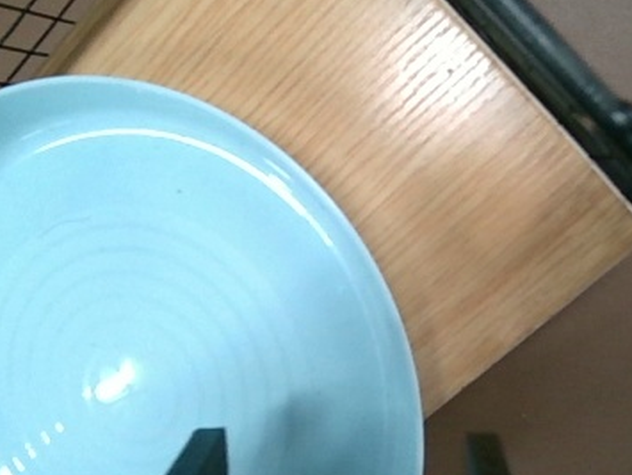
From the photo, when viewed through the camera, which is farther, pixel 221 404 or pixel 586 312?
pixel 586 312

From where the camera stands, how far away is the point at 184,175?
19.6cm

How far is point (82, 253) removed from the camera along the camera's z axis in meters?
0.21

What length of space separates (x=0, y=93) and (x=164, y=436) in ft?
0.35

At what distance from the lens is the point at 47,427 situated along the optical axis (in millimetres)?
225

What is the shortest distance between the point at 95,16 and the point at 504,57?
120 millimetres

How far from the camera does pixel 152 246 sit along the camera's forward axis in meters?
0.20

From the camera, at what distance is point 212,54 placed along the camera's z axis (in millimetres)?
196

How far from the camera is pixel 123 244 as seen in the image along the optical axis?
0.21 metres

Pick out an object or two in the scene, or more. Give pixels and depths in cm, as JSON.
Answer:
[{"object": "wooden floor", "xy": [392, 127], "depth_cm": 18.2}]

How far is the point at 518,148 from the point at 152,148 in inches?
3.96

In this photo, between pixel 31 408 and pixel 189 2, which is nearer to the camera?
pixel 189 2

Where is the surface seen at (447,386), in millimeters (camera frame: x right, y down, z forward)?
(37, 41, 190)

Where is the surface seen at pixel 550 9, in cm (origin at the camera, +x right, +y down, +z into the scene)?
(11.0, -10.7, 30.9)

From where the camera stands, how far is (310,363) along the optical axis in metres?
0.19

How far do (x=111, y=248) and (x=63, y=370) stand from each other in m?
0.04

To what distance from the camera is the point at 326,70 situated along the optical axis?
0.19 meters

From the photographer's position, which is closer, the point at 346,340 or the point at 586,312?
the point at 346,340
